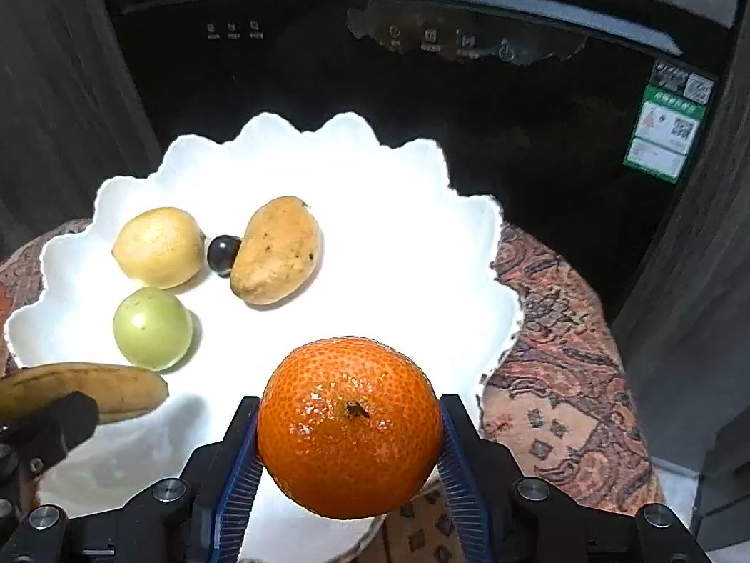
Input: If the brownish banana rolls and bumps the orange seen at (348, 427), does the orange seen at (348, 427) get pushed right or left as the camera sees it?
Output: right
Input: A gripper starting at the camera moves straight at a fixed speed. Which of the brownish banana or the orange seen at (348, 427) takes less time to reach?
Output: the orange
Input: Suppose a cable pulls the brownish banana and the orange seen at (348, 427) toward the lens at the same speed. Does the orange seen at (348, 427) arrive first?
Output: yes
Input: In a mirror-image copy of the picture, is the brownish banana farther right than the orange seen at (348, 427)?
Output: yes
